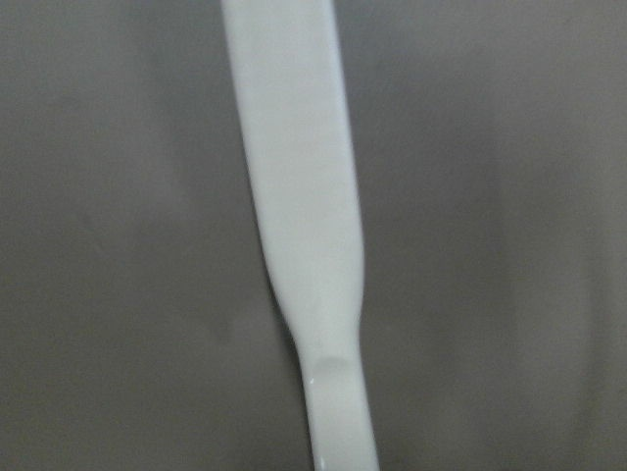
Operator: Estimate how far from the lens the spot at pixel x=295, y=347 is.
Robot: around 23.6 centimeters
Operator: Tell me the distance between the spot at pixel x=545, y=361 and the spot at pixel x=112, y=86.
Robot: around 25.9 centimeters
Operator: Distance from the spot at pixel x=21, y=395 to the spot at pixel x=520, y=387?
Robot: around 26.4 centimeters
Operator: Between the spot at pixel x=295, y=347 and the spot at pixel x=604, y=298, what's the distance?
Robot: around 16.1 centimeters
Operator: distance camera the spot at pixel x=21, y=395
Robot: around 24.1 centimeters
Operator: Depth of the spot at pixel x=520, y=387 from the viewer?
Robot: around 23.6 centimeters
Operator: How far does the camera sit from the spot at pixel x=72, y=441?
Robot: around 24.3 centimeters
